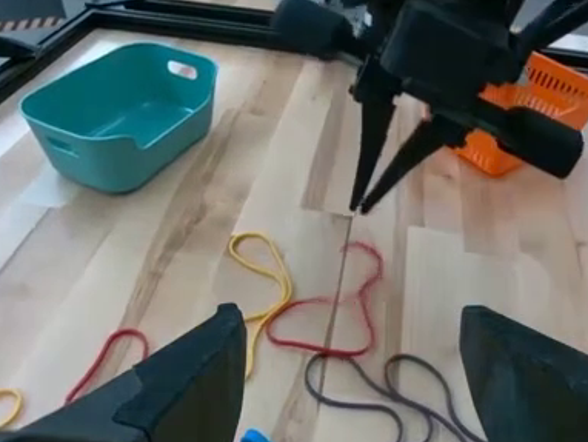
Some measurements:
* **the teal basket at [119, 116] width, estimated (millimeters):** 161
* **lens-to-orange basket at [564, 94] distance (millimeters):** 503
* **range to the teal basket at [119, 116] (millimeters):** 475
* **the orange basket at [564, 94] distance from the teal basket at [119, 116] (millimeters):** 441
